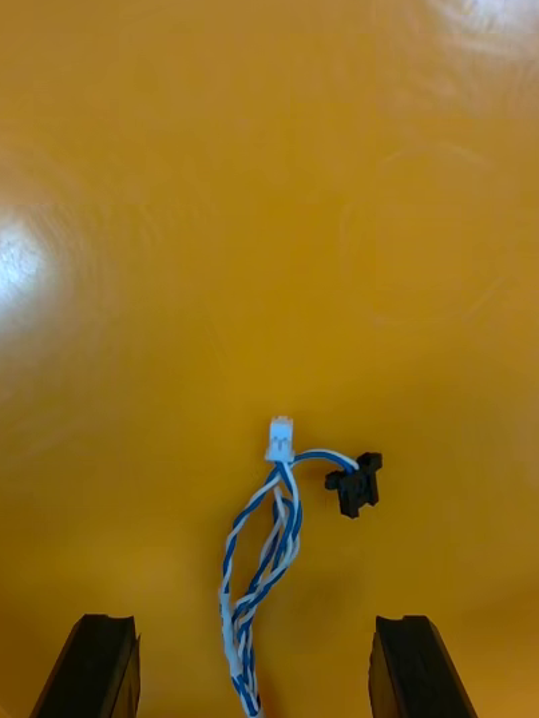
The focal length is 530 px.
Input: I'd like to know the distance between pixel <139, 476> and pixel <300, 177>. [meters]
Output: 0.072 meters
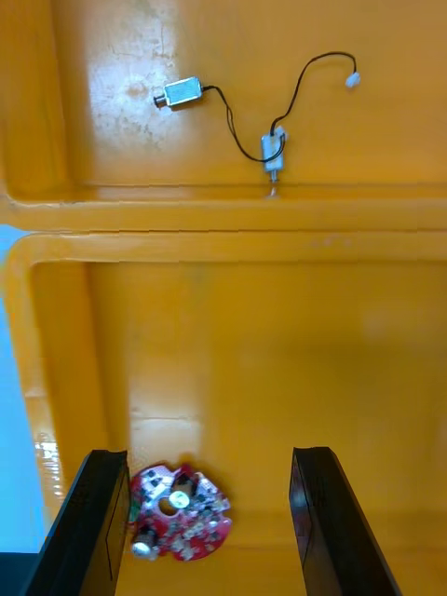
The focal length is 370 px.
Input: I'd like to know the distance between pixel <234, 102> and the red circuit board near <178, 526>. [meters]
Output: 0.318 meters
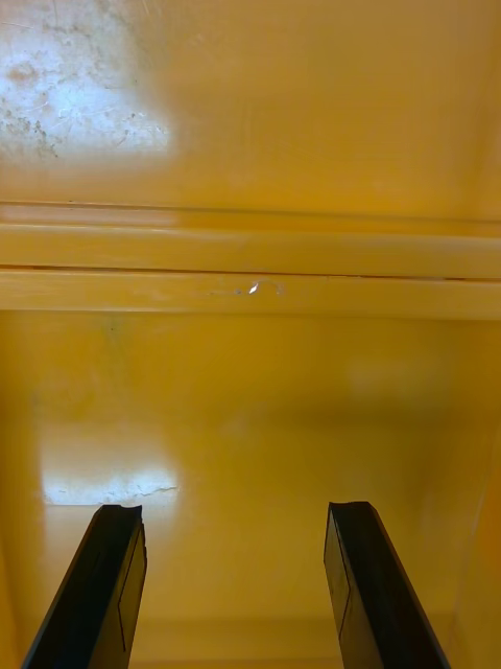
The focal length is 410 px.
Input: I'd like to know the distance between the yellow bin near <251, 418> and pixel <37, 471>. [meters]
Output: 0.130 meters
